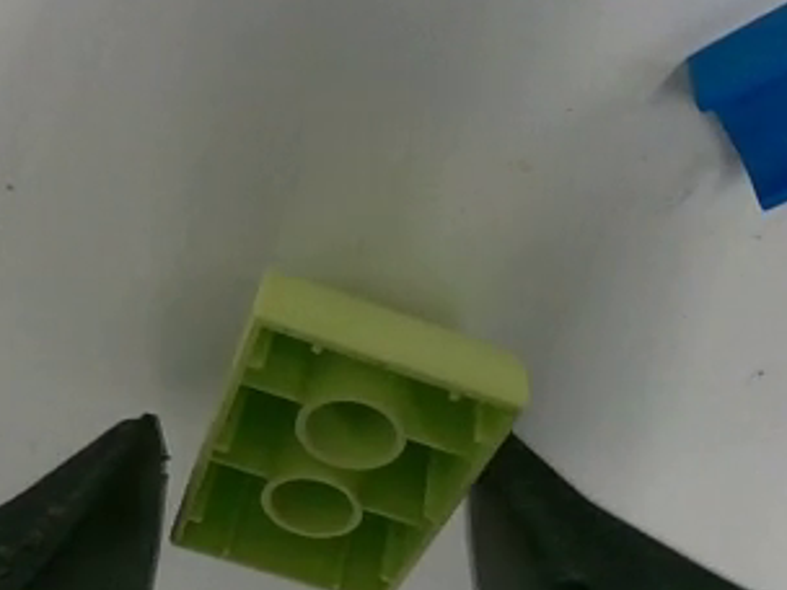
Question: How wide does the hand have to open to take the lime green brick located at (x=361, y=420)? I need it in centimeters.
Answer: 3.1cm, roughly.

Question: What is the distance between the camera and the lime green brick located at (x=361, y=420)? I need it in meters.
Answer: Depth: 0.126m.

